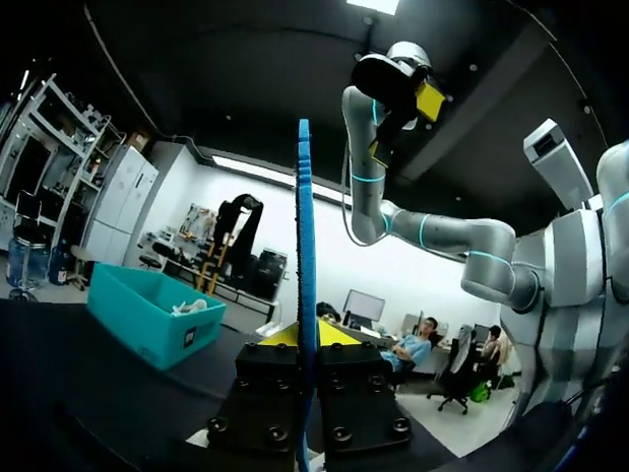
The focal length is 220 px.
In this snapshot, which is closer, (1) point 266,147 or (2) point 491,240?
(2) point 491,240

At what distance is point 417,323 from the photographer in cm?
301.4

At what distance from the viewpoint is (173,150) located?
291.7 cm

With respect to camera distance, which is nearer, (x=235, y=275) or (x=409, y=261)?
(x=235, y=275)

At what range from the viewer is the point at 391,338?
2.454 metres

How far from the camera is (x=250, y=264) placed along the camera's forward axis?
2756 mm

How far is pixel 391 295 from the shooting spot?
324.4cm

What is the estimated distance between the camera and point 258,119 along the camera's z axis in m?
3.108

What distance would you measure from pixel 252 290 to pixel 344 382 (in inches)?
110.69

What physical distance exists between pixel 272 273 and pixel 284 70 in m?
2.641

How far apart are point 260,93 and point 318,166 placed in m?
1.476

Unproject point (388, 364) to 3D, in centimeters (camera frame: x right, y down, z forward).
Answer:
(74.3, 127.2, 176.0)

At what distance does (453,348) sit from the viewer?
6.804 ft

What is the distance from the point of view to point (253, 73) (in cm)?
213.7

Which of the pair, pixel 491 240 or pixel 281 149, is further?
pixel 281 149

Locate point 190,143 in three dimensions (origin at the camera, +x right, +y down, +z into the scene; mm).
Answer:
(-2176, -1650, 3083)

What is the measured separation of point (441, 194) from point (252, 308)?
3.681 metres

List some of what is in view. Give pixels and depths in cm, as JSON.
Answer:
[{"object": "insole", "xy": [305, 246], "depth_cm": 7.9}]
